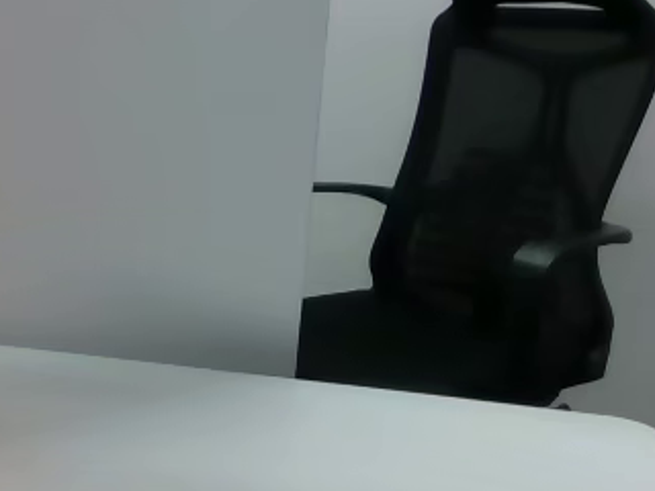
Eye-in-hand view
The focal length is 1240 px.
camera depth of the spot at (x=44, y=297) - 0.852 m
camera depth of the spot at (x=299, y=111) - 0.839 m
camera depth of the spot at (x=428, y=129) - 2.396 m
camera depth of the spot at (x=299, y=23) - 0.829 m
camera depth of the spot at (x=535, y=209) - 2.291 m
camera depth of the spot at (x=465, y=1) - 2.342 m
